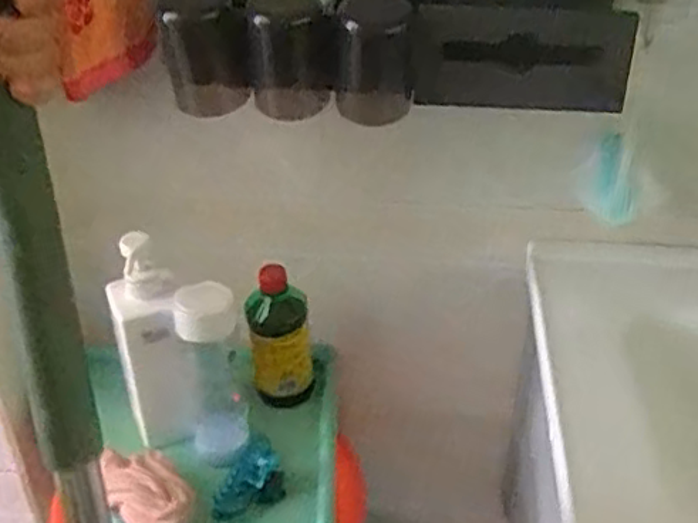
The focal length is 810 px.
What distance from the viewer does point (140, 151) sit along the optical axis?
1018mm

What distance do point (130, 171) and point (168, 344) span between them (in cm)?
29.5

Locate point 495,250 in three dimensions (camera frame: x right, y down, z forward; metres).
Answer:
(0.169, -0.012, 0.926)

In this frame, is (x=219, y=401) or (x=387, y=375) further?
(x=387, y=375)

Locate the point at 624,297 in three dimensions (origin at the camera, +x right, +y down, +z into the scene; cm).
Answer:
(28.6, 3.8, 82.6)

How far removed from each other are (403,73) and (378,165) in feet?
0.626

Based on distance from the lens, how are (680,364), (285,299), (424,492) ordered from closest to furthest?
1. (680,364)
2. (285,299)
3. (424,492)

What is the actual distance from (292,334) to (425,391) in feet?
0.873

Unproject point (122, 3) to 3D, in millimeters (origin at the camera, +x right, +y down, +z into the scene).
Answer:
(-207, -237, 751)

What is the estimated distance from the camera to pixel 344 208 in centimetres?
93.0

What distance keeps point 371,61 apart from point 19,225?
382mm

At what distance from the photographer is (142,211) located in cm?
103.3

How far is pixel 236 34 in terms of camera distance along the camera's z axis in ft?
2.335

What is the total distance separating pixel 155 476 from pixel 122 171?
412 mm

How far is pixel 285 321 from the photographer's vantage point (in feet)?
2.937

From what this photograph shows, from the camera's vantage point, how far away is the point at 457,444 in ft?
3.651

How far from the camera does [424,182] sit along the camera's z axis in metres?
0.901

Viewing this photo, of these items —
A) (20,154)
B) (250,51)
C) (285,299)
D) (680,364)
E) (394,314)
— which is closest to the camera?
(20,154)

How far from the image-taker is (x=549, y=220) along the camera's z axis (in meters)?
0.887

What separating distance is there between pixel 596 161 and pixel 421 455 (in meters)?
0.510

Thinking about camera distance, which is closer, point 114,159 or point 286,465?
point 286,465

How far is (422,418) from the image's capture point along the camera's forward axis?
110.7cm

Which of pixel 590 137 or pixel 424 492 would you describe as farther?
pixel 424 492
